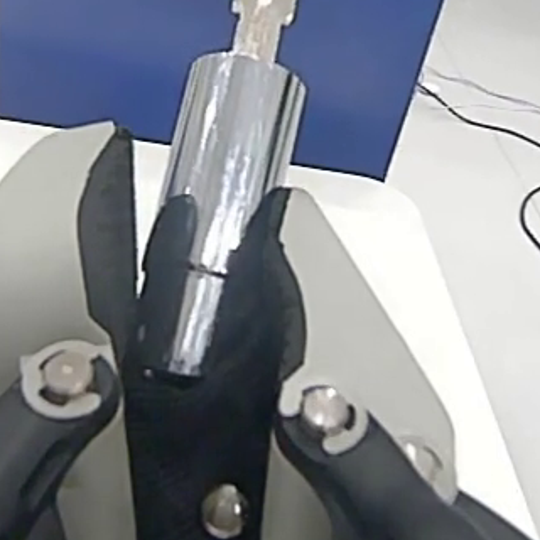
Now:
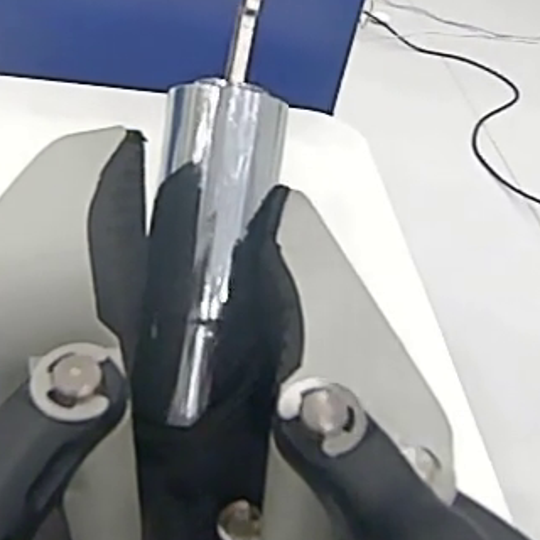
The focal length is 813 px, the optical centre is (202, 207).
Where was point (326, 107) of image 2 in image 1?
[378, 173]
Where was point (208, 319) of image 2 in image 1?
moved
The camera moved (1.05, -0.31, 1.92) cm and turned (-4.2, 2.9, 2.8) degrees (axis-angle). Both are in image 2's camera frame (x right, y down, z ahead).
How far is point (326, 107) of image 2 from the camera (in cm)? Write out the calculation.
In image 1: (378, 173)
Lens distortion: small
With the camera's turn undone = (378, 173) rotated by (4.2, -2.9, -2.8) degrees = (333, 106)
Disparity in x = 333 - 326 = 7 px, too small to triangulate
Depth by eye ≈ 79.1 cm
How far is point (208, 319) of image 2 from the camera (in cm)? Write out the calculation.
In image 1: it moved, so can't triangulate
Depth by eye ≈ 11.1 cm
